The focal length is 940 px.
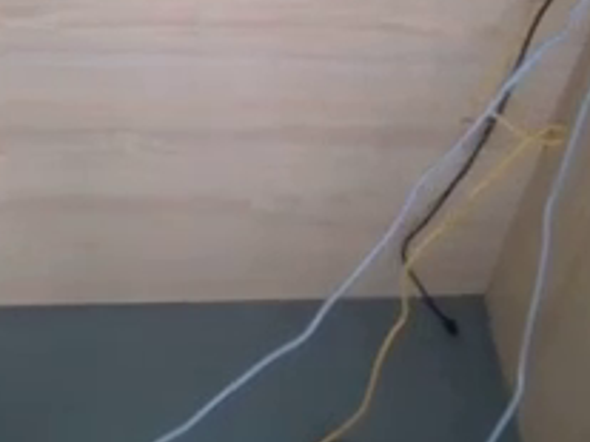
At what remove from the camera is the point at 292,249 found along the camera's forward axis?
45.73 inches

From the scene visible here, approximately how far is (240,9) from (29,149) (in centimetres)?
28.4

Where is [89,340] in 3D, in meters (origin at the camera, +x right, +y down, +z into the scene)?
(-0.259, 0.152, 1.169)

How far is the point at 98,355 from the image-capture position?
1160 mm

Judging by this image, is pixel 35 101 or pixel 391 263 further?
pixel 391 263

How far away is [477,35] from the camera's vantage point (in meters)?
0.93

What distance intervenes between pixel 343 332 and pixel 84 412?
1.106 feet

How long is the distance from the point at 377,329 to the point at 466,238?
16.5 centimetres

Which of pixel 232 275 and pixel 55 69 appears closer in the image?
pixel 55 69

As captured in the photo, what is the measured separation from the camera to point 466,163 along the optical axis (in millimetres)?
1068

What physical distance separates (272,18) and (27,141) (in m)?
0.29

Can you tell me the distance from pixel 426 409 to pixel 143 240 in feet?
1.32

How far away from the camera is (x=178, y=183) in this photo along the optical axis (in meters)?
1.05

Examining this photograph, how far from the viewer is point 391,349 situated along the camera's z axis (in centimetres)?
119.7

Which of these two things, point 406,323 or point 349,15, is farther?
point 406,323

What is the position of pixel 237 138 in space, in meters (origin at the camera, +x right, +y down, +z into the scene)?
(-0.063, -0.087, 1.005)

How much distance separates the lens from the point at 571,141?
0.99 meters

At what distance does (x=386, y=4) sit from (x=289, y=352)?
19.14 inches

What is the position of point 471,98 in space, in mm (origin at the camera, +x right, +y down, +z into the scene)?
(187, -129, 994)

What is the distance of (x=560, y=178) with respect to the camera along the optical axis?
1.02m

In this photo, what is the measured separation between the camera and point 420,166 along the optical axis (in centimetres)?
106.9
